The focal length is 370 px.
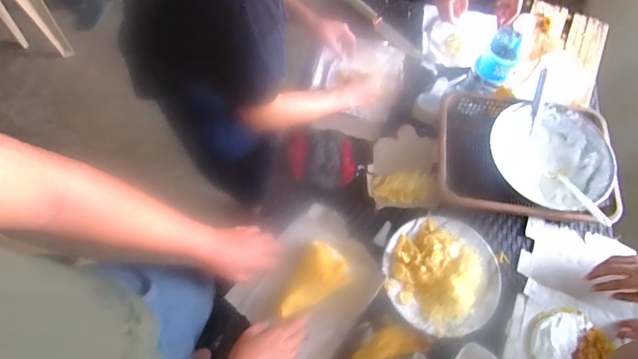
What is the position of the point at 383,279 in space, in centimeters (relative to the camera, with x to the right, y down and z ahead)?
(13.0, 20.1, 73.4)

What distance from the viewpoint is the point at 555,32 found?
1.16 meters

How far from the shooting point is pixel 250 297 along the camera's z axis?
0.72 metres

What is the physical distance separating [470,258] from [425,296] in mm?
135

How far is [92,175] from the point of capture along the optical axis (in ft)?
1.31

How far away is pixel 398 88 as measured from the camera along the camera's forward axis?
0.96 meters

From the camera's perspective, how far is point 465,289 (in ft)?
2.44

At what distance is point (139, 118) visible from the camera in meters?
1.95

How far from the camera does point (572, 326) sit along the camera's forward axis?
2.522 ft

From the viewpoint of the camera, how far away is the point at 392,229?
797 mm

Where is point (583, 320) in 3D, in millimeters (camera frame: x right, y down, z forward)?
(565, 302, 782)

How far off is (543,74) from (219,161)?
2.715 feet

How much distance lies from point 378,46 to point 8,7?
6.910ft

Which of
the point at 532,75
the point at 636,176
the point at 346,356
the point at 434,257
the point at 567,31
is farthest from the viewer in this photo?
the point at 636,176

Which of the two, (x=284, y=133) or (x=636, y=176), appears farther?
(x=636, y=176)

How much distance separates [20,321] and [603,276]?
0.97m

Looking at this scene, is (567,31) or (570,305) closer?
(570,305)

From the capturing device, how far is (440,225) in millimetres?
791

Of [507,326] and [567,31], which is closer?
[507,326]

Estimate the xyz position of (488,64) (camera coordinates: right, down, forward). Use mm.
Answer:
(377, -255, 812)

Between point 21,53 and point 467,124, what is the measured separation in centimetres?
256.4

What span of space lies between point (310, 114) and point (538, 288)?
61.3 centimetres

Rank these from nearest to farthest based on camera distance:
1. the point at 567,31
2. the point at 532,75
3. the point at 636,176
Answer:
the point at 532,75 < the point at 567,31 < the point at 636,176
